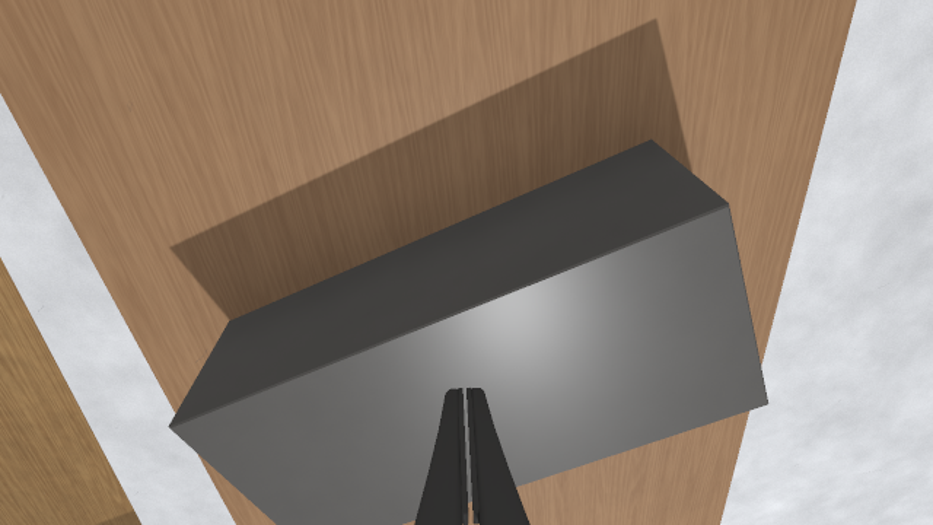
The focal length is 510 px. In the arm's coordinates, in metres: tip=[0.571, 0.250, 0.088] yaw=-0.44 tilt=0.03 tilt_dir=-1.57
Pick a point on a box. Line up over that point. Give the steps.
Box: pixel (506, 308)
Going straight down, the gripper lands at: (451, 194)
Gap right in the picture ≈ 0.019 m
Gap up in the picture ≈ -0.017 m
Picture right, in the arm's axes = (cos(yaw), sin(yaw)) = (cos(-0.44), sin(-0.44)) = (0.905, -0.426)
Picture up, in the arm's axes = (-sin(yaw), cos(yaw)) = (0.426, 0.905)
Move = gap right × picture right + gap up × picture up = 0.019 × (0.905, -0.426) + (-0.017) × (0.426, 0.905) = (0.010, -0.023) m
Goal = tip + move = (0.571, 0.250) + (0.010, -0.023) = (0.581, 0.227) m
Distance to move = √(0.010² + (-0.023)²) = 0.025 m
Already lined up (within 0.02 m)? 0.025 ≥ 0.02, so no
